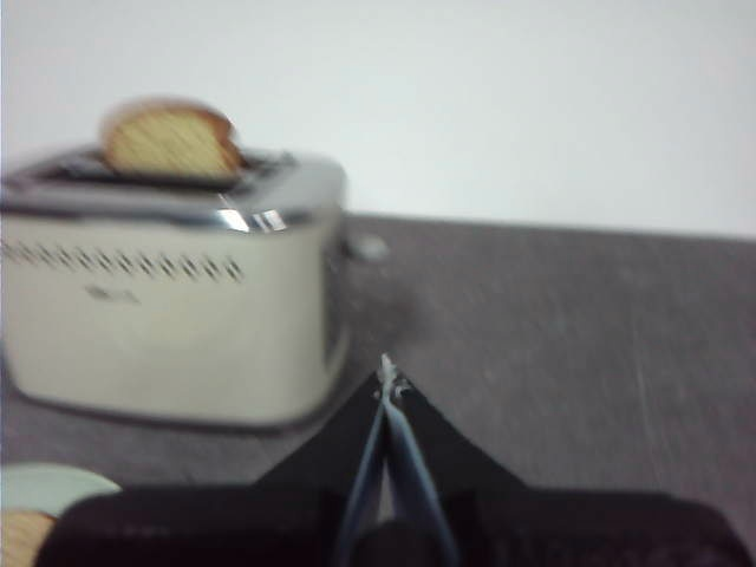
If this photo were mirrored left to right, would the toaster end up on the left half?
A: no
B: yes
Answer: A
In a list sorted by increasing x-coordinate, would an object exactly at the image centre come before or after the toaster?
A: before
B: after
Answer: B
